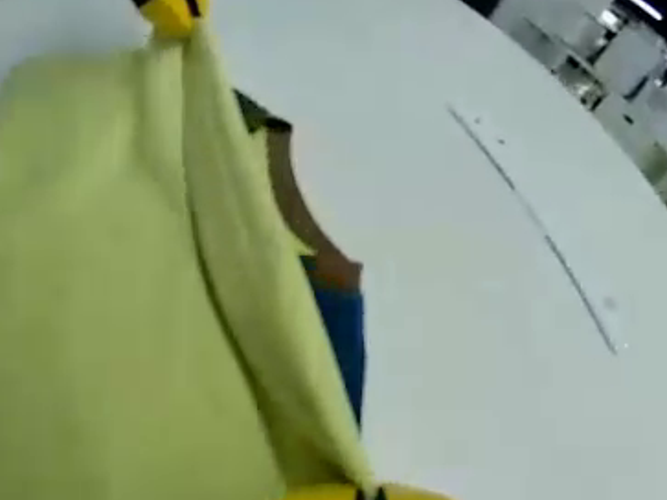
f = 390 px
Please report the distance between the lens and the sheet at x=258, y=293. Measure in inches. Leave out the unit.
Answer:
5.7
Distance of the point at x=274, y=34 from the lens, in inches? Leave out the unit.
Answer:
14.4
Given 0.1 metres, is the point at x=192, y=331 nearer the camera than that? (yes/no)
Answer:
no
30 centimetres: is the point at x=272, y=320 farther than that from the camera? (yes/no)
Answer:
no
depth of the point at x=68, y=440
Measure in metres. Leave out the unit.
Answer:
0.101
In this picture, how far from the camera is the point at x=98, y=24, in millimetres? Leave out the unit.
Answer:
287
